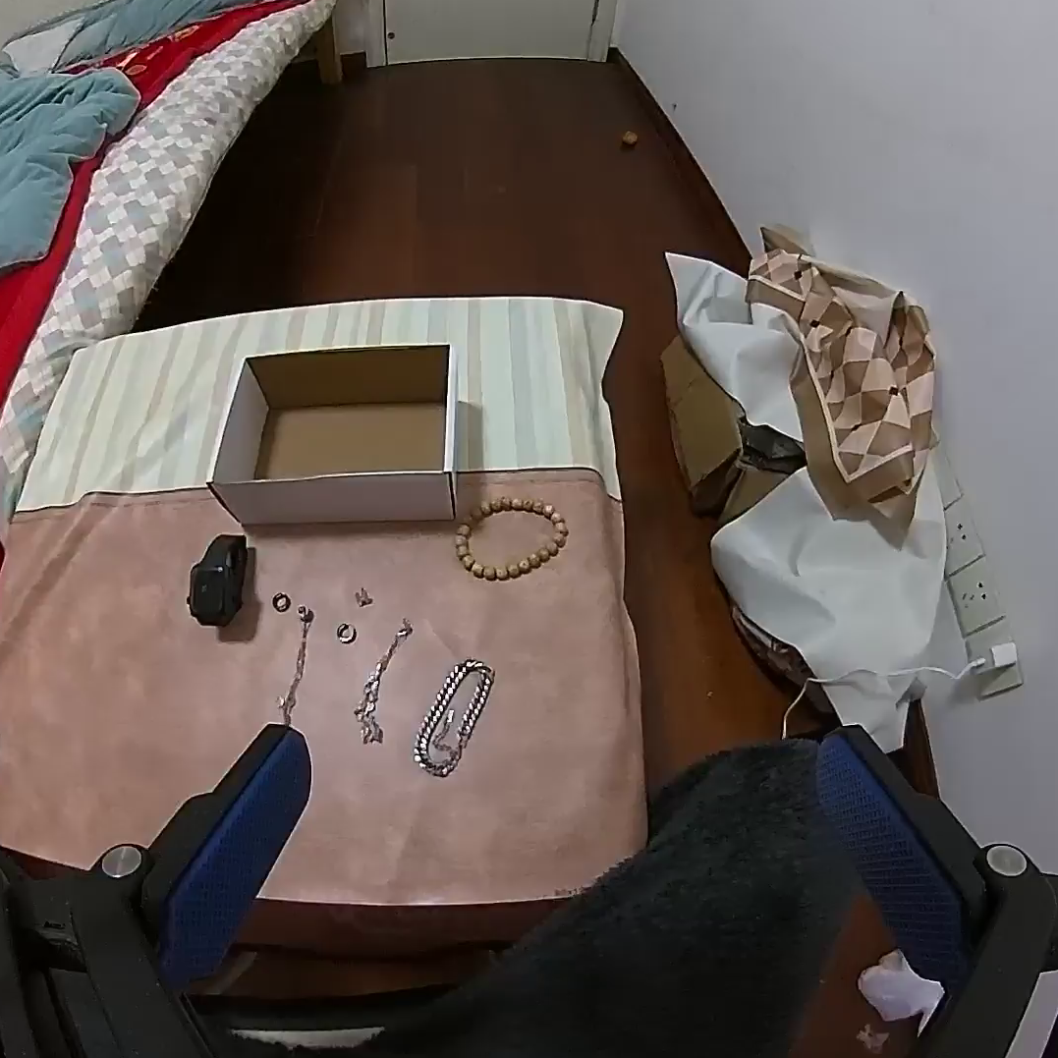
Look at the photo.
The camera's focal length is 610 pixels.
To get to the striped cloth located at (139, 405) in this view, which way must the cardboard box located at (706, 440) slide, left or right? Answer: Left.
does moving the striped cloth located at (139, 405) to the cardboard box located at (706, 440) mean bringing it closer to the camera or farther from the camera? Answer: Farther.
